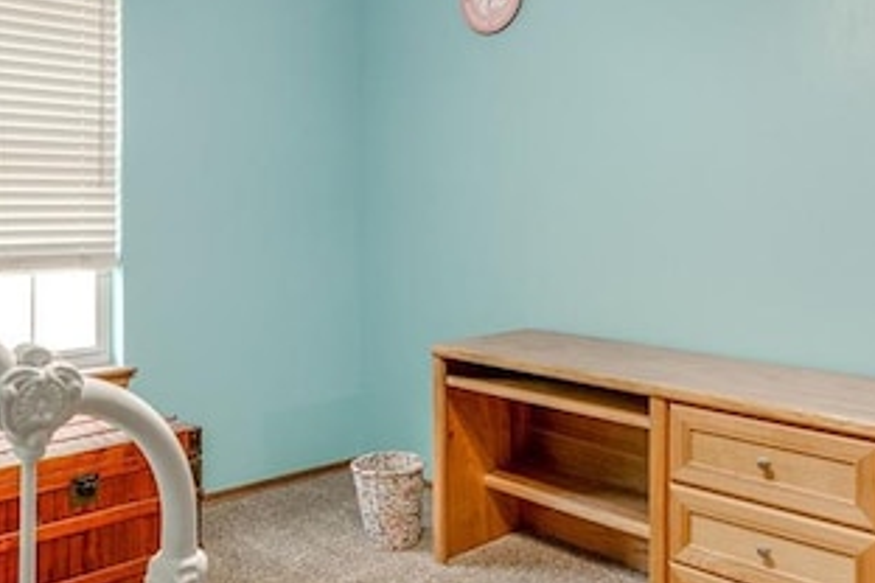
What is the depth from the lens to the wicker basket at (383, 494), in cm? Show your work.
Opposite edges: (390, 450), (390, 551)
Real size parallel to the image plane ≈ 34.0 cm
Apparent size = 551 − 450 = 101 px
Focal length ≈ 860 px
Distance from the camera = focal length × real size ÷ apparent size = 860 × 34.0 ÷ 101 = 289.5 cm
